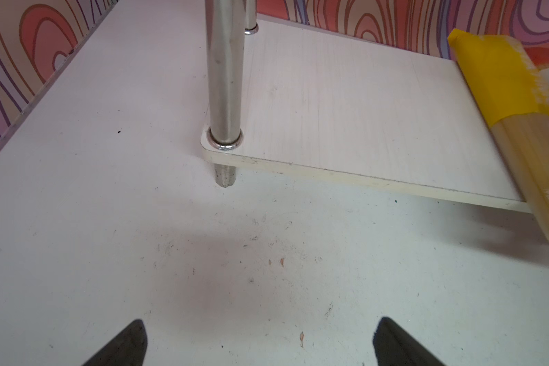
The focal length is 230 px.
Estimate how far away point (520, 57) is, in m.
0.275
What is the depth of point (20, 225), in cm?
21.1
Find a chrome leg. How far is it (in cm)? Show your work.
Pixel: (225, 88)
Endpoints: (208, 75), (242, 74)
Size in the image = √((242 - 208)² + (75 - 74)²) = 34 px
Real size ≈ 2.2 cm
Distance = focal length × real size / size in the image = 230 × 2.2 / 34 = 14.9 cm
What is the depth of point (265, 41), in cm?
27.0
